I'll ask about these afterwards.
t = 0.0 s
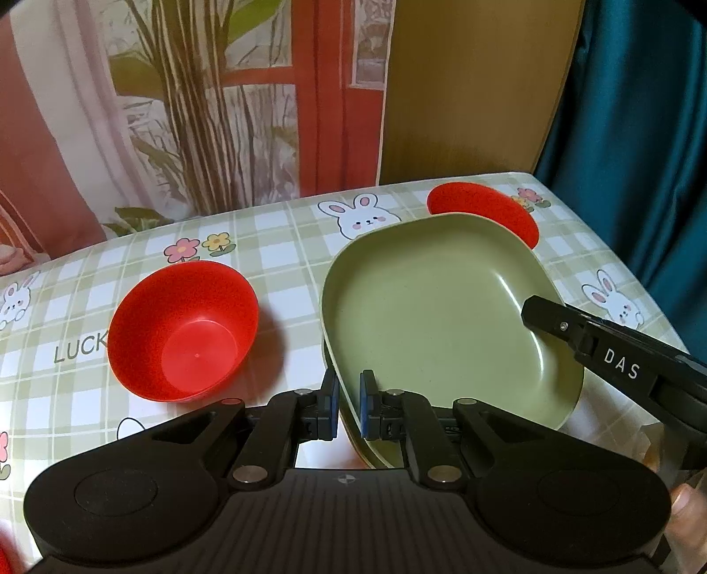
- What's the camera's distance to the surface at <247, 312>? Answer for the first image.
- 23 cm
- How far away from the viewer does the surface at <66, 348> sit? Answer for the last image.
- 24 cm
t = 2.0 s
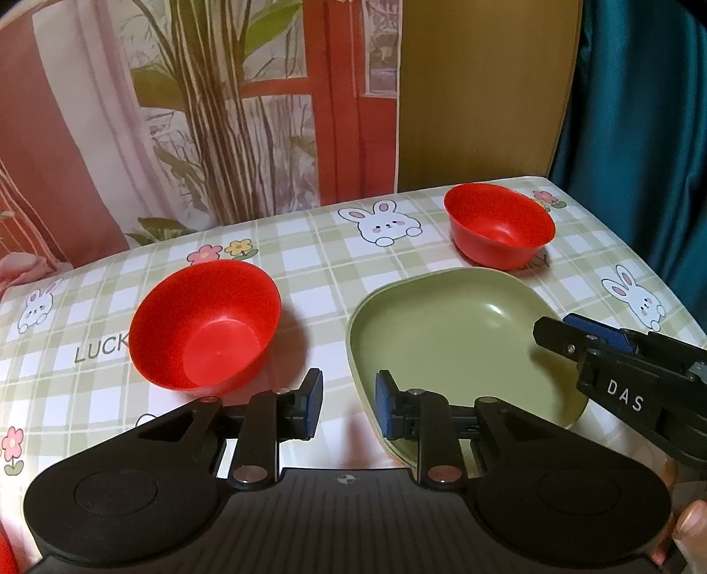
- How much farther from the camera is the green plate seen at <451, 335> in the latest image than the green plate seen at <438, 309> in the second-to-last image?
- 3 cm
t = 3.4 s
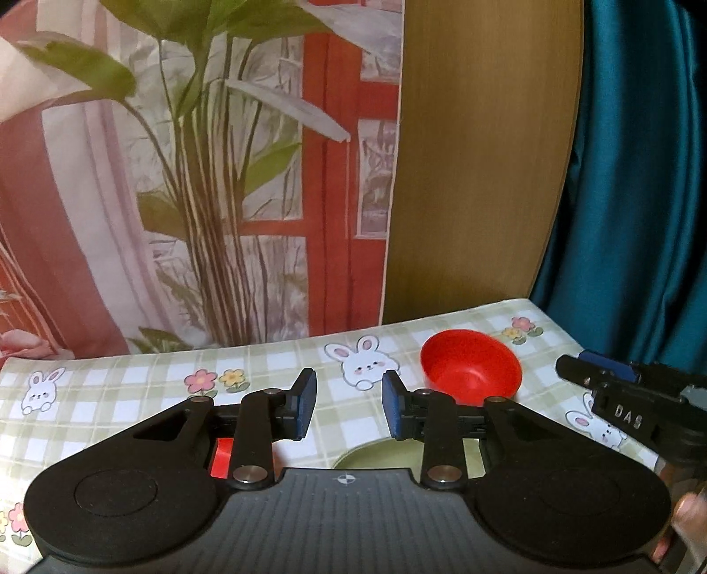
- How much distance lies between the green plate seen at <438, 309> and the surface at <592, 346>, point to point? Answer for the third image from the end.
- 9 cm
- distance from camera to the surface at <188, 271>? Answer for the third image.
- 38 cm
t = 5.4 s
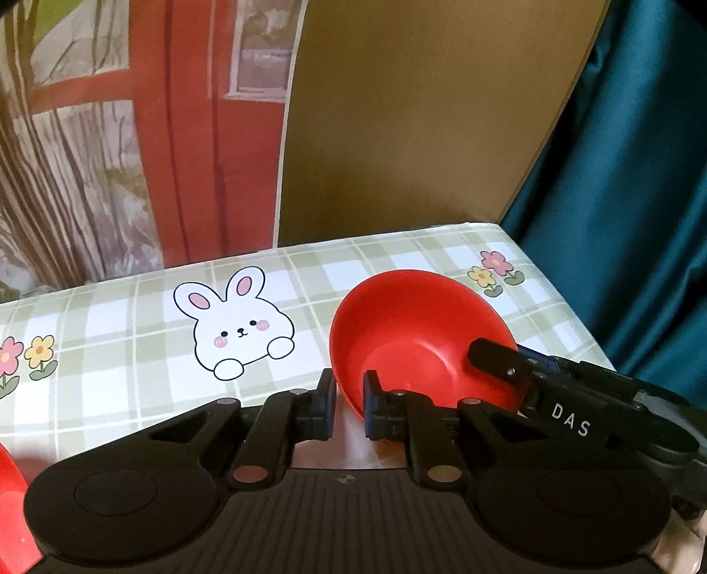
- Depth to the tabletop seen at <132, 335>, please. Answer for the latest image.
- 20 cm
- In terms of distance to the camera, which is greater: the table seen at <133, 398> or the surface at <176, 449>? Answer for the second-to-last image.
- the table seen at <133, 398>
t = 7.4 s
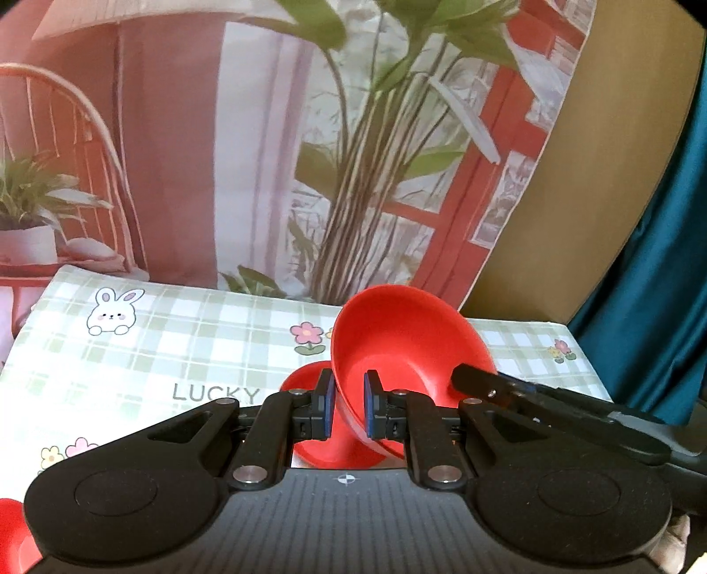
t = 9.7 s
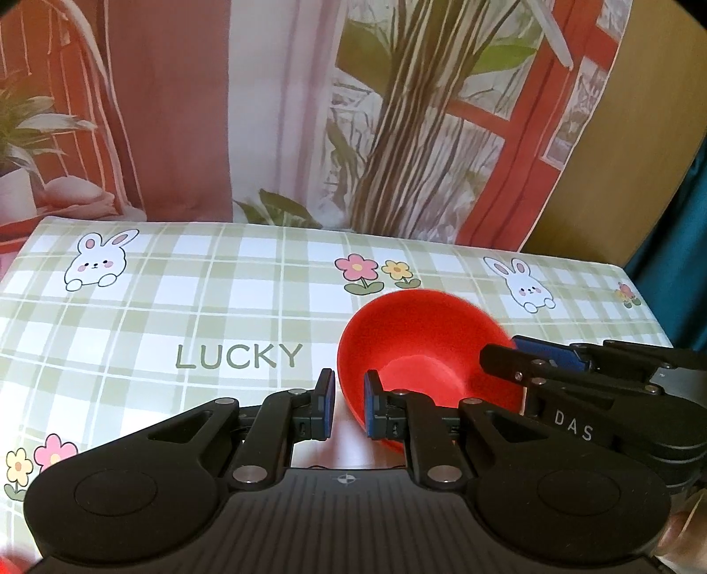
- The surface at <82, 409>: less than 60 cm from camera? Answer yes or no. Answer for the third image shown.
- yes
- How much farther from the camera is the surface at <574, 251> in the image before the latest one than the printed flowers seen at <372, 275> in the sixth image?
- 19 cm
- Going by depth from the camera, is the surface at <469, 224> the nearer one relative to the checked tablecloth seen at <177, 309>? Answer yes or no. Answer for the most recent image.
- no
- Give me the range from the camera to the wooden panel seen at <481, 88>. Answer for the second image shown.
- 38 cm
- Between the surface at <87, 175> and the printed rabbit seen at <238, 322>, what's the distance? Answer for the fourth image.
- 16 cm
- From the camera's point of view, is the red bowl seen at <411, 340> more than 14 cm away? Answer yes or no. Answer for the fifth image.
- yes
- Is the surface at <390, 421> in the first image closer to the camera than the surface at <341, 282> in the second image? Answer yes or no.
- yes
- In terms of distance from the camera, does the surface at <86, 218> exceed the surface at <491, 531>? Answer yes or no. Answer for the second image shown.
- yes
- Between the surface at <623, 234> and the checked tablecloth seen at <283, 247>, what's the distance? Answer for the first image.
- 54 cm
